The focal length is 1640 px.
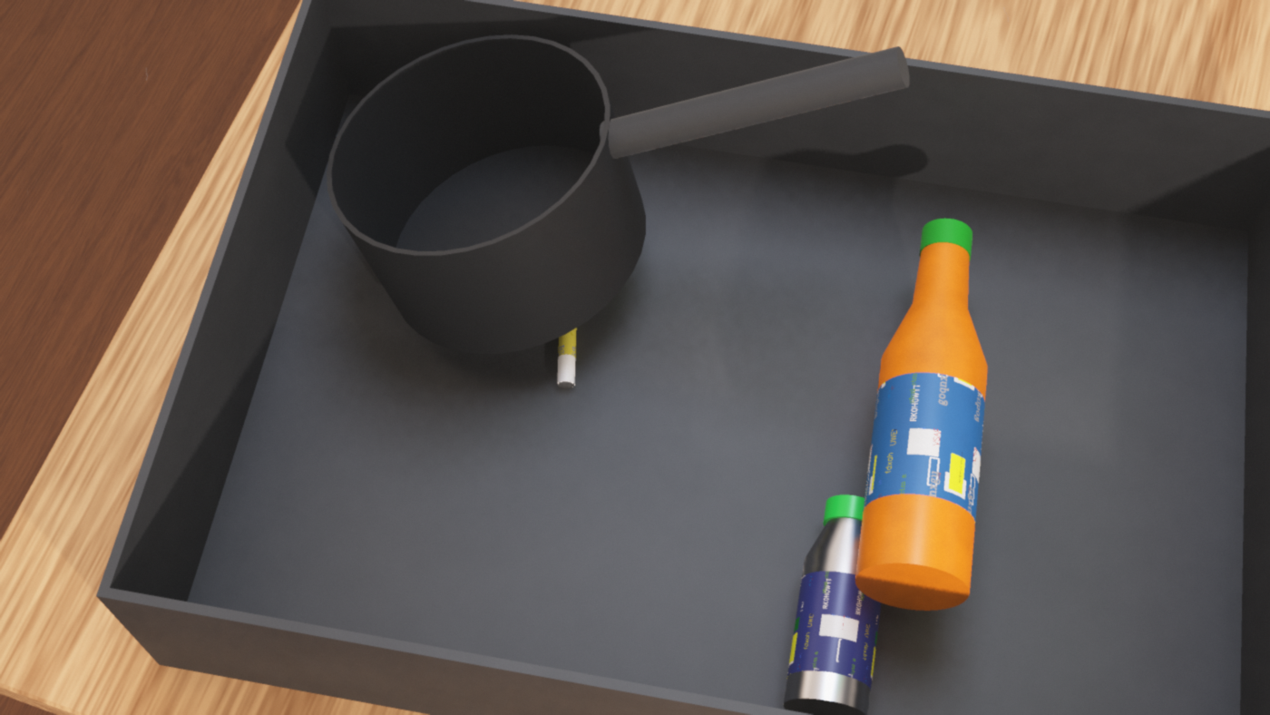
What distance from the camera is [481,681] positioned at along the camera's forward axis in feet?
2.693

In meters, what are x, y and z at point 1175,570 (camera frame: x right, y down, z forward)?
(0.310, 0.122, 0.938)

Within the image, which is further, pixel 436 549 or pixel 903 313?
pixel 903 313

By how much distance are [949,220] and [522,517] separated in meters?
0.306

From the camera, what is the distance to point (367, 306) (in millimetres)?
1016

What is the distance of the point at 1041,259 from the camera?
40.60 inches

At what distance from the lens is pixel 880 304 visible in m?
1.017

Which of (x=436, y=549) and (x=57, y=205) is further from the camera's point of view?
(x=57, y=205)

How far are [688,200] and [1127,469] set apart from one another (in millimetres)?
318

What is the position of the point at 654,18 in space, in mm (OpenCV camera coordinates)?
(13, -232, 1121)

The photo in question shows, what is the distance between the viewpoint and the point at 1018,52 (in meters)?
1.108

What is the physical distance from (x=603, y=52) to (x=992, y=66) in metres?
0.281

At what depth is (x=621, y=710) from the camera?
82.1cm

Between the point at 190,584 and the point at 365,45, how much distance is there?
353mm

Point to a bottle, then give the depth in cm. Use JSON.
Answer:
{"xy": [926, 439], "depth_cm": 87.8}

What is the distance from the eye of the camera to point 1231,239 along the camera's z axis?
1.038m

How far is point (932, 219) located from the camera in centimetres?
104.5

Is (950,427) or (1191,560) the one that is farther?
(1191,560)

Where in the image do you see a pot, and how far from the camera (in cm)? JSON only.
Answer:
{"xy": [511, 160], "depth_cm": 104.8}
